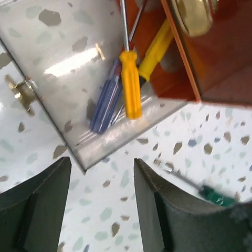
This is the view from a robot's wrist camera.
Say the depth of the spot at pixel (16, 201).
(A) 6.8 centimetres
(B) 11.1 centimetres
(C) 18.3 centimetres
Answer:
A
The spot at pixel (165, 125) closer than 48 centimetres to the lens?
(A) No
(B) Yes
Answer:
B
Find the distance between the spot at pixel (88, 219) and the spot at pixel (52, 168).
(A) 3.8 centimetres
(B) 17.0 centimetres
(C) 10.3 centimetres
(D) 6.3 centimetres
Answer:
B
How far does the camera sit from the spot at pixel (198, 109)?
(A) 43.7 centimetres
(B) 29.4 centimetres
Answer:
B
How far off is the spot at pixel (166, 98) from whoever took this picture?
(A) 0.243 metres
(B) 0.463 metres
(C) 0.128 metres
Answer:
A
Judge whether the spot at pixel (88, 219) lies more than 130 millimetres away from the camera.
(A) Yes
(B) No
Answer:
A
